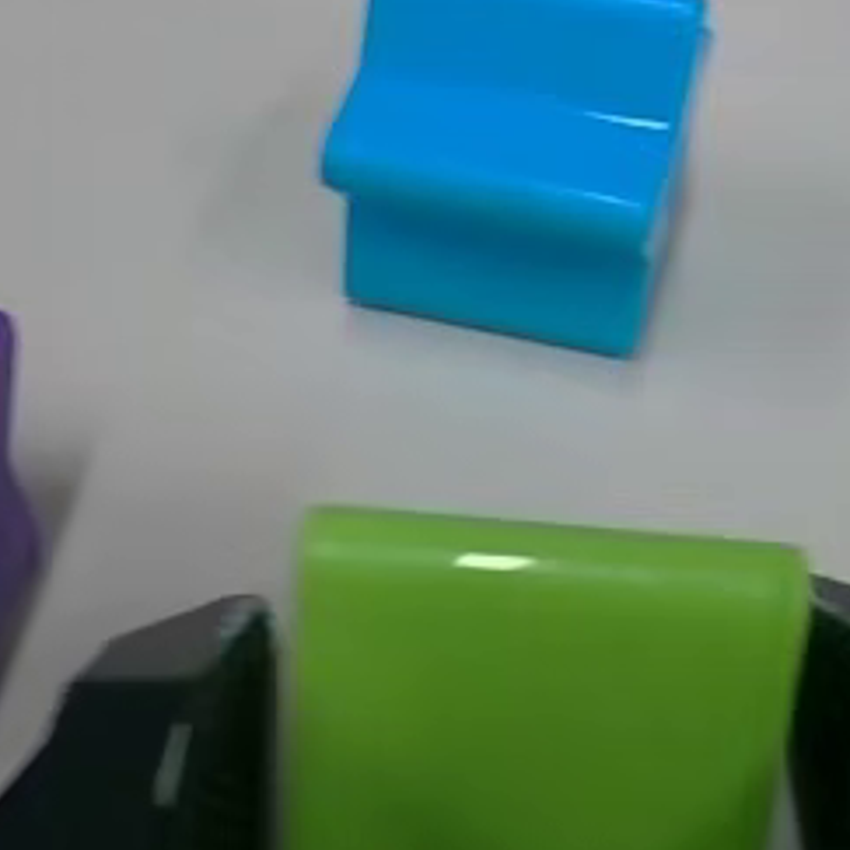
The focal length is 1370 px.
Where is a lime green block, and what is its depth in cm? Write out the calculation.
Pixel: (547, 767)
Edge pixels: (286, 751), (777, 798)
Size in pixels = sqrt((777 - 286)**2 + (798 - 751)**2) = 493 px
True size ~ 2.9 cm
Depth = focal length * true size / size in pixels = 1370 * 2.9 / 493 = 8.1 cm
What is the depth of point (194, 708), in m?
0.076
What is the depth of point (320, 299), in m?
0.132
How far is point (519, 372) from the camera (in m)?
0.125
